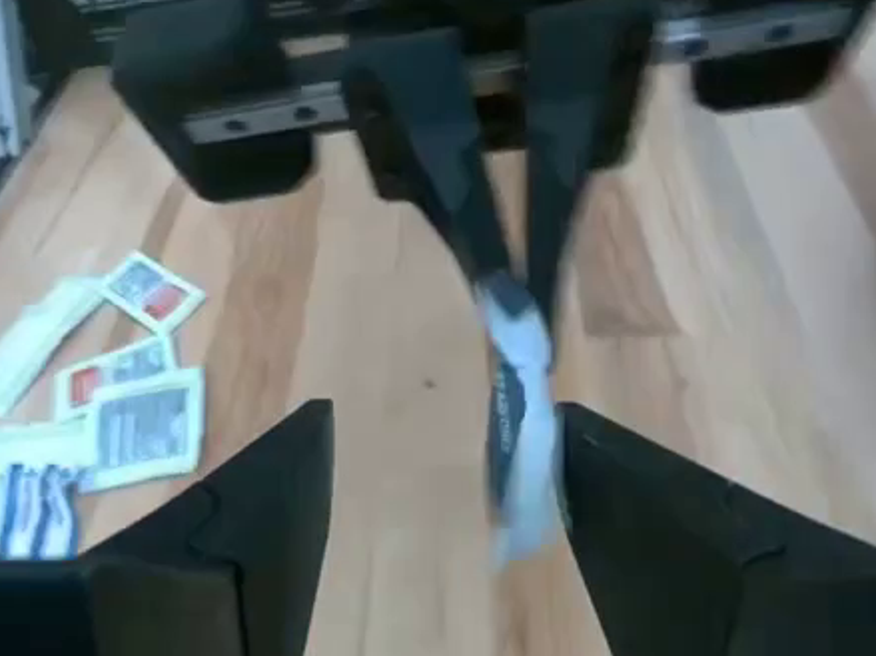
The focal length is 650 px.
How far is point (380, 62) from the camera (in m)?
0.150
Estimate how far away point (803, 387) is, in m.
0.249
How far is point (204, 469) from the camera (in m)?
0.270
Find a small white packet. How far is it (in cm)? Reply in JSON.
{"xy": [152, 294], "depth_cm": 33.9}
